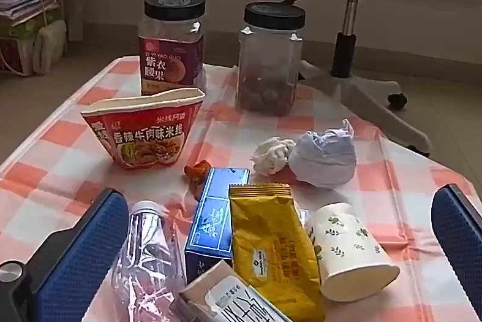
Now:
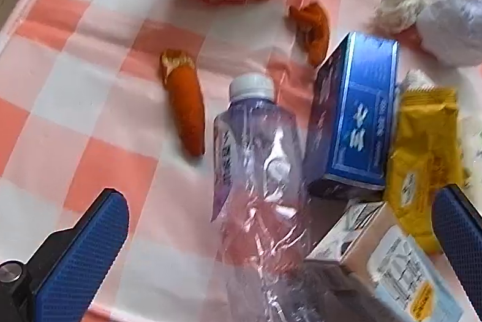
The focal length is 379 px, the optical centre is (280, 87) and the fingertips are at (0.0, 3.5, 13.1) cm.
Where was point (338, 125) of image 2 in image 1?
[196, 221]
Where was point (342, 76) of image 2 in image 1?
[202, 194]
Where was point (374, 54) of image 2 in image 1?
[229, 177]
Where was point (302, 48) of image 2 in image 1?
[192, 193]
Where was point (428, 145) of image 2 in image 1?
[270, 229]
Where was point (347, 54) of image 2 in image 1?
[207, 180]
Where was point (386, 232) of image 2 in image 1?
[223, 279]
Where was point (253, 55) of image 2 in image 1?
[157, 199]
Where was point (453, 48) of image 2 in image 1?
[317, 171]
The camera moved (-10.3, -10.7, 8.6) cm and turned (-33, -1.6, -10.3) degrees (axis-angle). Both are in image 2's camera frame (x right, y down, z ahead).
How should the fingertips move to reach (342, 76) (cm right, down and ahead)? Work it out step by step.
Match in image 1: (202, 194)
Lens distortion: small
Without the rotation = (202, 194) rotated by (33, 1.6, 10.3) degrees = (214, -45)
Disparity in x = 214 - 342 = -128 px
Pixels from centre = 214 - 280 = -66 px
Depth = (focal length * move right - pixels from centre * move ahead) / disparity = (379 * (-10.3) - (-66) * 8.6) / (-128) = (-3903.7 - (-567.6)) / (-128) = -3336.1 / (-128) = 26.1 cm
Right of the camera = (x - centre x) * depth / focal length = (342 - 280) * 26.1 / 379 = 4.3 cm
Down from the camera = (y - centre y) * depth / focal length = (76 - 87) * 26.1 / 379 = -0.8 cm
From the fingertips = (right, down, depth) - fingertips = (4.3, -0.8, 26.1) - (0.0, 3.5, 13.1) = (4.3, -4.3, 13.0) cm
Between the fingers? no
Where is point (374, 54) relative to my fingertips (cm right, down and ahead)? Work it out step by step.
Match in image 1: (229, 177)
Lens distortion: small
Without the rotation = (229, 177) rotated by (33, 1.6, 10.3) degrees = (243, -57)
Disparity in x = 243 - 374 = -131 px
Pixels from centre = 243 - 280 = -37 px
Depth = (focal length * move right - pixels from centre * move ahead) / disparity = (379 * (-10.3) - (-37) * 8.6) / (-131) = (-3903.7 - (-318.2)) / (-131) = -3585.5 / (-131) = 27.4 cm
Right of the camera ≈ 7.0 cm
Down from the camera ≈ -2.4 cm
From the fingertips = (right, down, depth) - fingertips = (7.0, -2.4, 27.4) - (0.0, 3.5, 13.1) = (7.0, -5.9, 14.3) cm
Between the fingers? no
